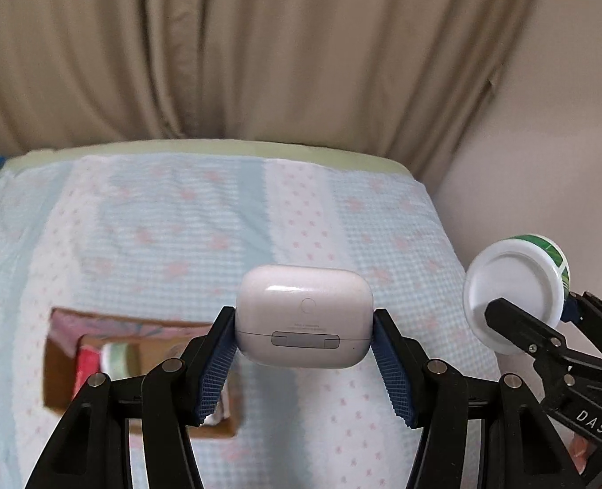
Estimate, in the real 3D scene, the distance from the point at column 163, row 213 to the point at column 136, row 222.
Answer:
7 cm.
From the camera, how far is the point at column 140, row 342?
Answer:
36 cm.
Camera distance of the point at column 234, row 399?
Answer:
35 cm.
how far away is the point at column 163, row 213 from the camera in this shot
Answer:
54 cm.
distance camera the point at column 233, row 25
Answer:
50 cm.
Order the point at column 224, row 463 and the point at column 136, row 222 by distance to the camera: which is closest?
Answer:
The point at column 224, row 463.
How much distance separates the camera from the point at column 496, row 157?
Answer:
66 cm.
